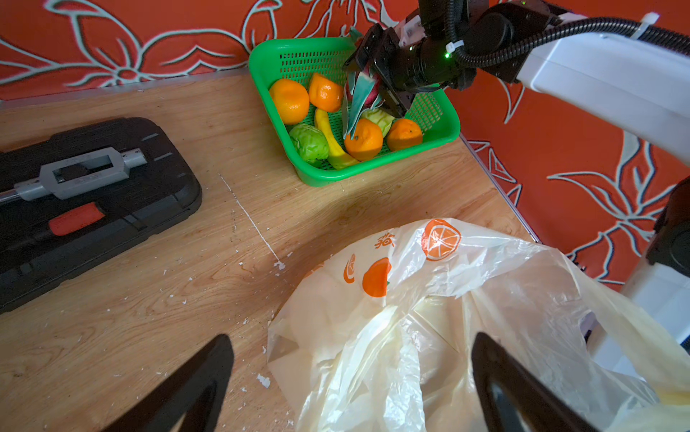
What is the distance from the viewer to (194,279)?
0.333m

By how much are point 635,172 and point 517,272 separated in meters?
0.411

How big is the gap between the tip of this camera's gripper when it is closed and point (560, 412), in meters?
0.063

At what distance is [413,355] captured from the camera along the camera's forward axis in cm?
22.7

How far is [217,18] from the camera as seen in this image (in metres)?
0.421

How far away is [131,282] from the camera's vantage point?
309 millimetres

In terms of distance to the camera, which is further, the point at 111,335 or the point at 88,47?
the point at 88,47

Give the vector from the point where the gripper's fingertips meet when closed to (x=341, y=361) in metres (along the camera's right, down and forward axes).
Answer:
(-0.007, 0.070, 0.109)

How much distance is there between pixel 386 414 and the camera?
20.3 cm

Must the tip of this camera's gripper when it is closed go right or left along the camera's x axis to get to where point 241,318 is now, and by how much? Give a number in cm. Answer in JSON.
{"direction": "left", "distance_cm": 15.0}

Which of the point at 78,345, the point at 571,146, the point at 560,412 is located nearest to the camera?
the point at 560,412

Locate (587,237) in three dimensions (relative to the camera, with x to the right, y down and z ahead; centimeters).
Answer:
(56.8, 6.7, 57.7)

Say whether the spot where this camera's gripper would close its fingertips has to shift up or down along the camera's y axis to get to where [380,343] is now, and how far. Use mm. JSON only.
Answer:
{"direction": "down", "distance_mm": 67}

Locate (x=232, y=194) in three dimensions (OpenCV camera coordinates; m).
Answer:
(-0.191, -0.020, 0.393)

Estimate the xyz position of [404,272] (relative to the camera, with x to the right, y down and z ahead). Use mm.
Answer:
(60, 67, 267)

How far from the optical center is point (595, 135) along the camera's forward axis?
0.502 metres

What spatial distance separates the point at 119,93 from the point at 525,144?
2.794ft

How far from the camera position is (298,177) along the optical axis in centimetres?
44.3

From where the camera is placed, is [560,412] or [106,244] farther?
[106,244]

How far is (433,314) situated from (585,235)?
48.1cm

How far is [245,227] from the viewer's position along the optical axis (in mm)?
381

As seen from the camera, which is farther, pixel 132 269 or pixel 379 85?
pixel 379 85

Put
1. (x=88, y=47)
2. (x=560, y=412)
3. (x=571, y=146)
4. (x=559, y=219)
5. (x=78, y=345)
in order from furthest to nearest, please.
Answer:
1. (x=559, y=219)
2. (x=571, y=146)
3. (x=88, y=47)
4. (x=78, y=345)
5. (x=560, y=412)

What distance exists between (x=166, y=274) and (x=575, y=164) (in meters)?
0.807

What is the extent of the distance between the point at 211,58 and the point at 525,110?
70.3 centimetres

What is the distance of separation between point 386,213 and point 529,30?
31.6 cm

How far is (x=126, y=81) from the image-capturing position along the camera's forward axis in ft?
1.375
